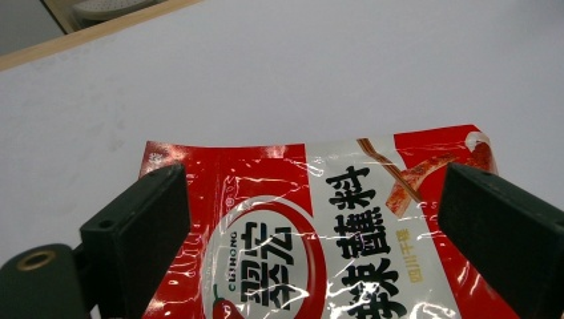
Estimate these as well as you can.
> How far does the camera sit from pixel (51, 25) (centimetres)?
about 108.2 cm
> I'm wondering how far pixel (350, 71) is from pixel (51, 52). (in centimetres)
about 32.5 cm
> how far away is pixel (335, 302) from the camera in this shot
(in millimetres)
about 138 mm
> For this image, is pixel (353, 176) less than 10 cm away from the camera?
no
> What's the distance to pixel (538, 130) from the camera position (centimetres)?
about 19.6 cm
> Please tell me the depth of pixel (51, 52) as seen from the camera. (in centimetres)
about 31.7 cm
